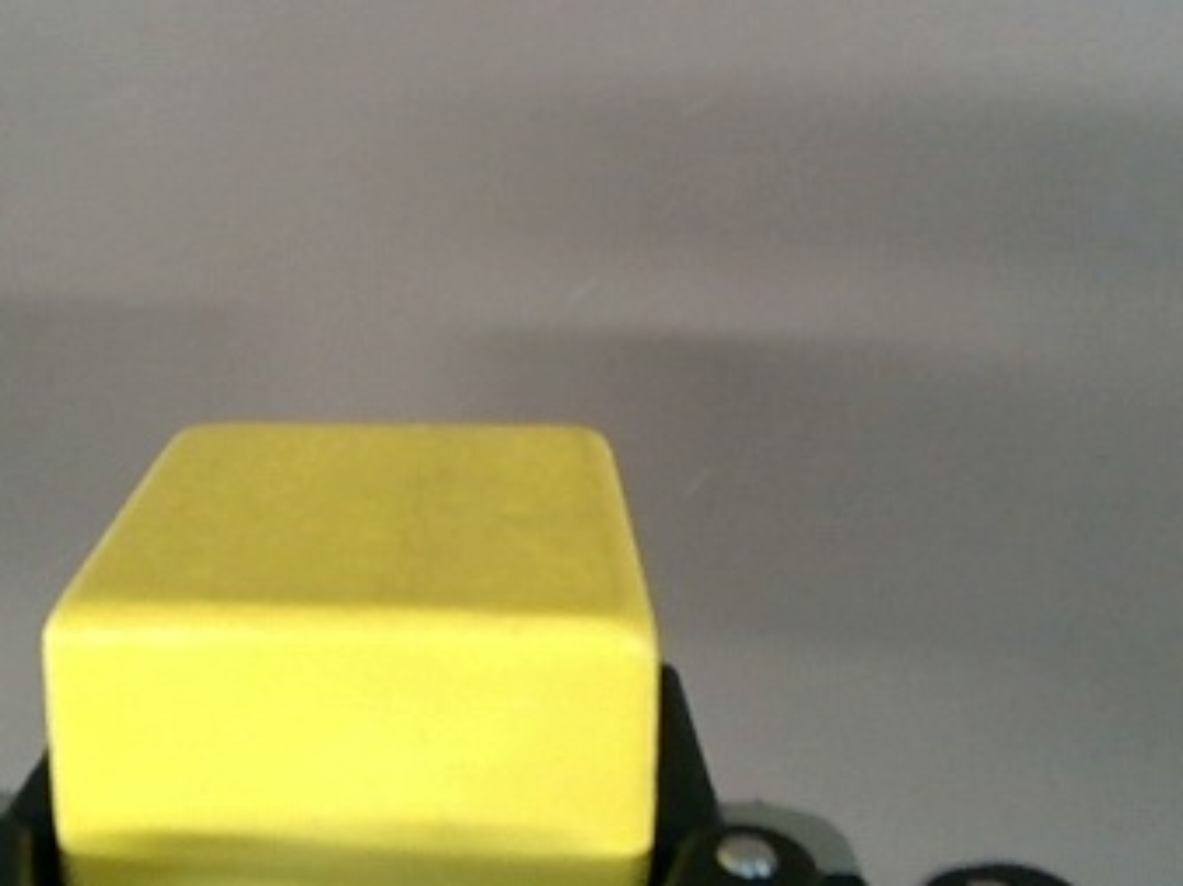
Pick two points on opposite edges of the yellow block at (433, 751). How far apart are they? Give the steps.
Real size ≈ 4.8 cm
Endpoints: (54, 751), (652, 751)
Size in the image = 652 − 54 = 598 px
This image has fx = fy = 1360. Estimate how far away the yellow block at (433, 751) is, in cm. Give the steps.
Depth = focal length × real size / size in the image = 1360 × 4.8 / 598 = 10.9 cm
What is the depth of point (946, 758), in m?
0.281
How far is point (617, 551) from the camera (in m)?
0.124
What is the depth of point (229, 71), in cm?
24.2
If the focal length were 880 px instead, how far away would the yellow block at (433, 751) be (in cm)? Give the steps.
Depth = focal length × real size / size in the image = 880 × 4.8 / 598 = 7.1 cm
